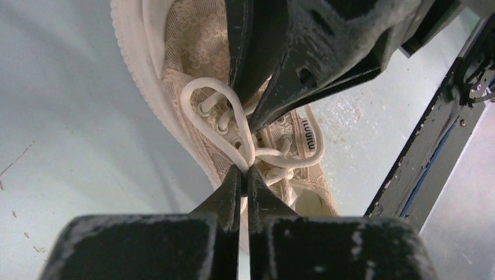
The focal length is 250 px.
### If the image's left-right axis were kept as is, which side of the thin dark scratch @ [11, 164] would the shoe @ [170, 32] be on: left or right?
right

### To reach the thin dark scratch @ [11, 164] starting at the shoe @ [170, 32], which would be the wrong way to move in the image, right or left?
right

